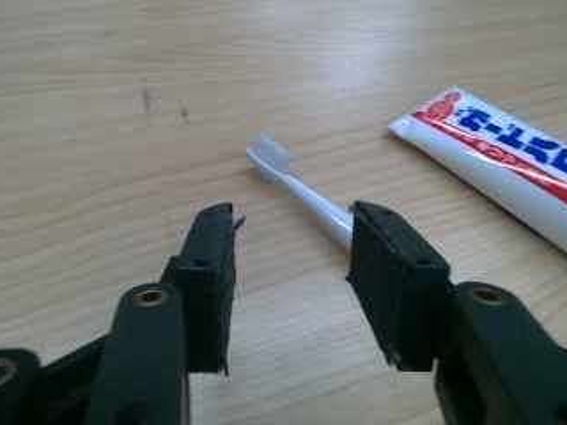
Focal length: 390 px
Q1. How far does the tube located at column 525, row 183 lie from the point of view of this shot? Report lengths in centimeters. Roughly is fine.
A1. 19 centimeters

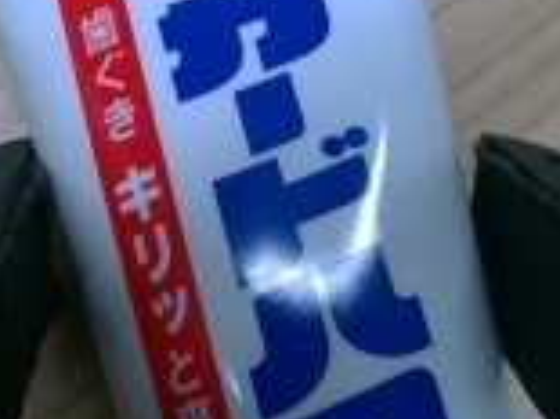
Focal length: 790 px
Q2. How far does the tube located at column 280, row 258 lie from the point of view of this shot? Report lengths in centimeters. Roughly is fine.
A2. 9 centimeters

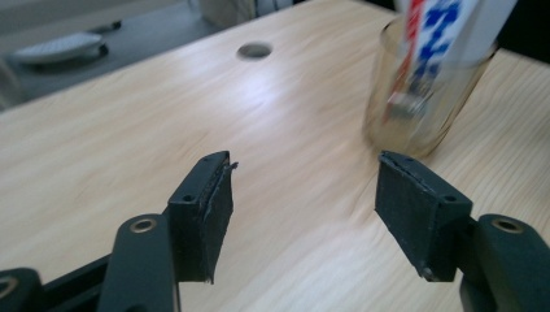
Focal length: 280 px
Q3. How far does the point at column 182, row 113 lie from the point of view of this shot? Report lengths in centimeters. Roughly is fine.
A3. 31 centimeters

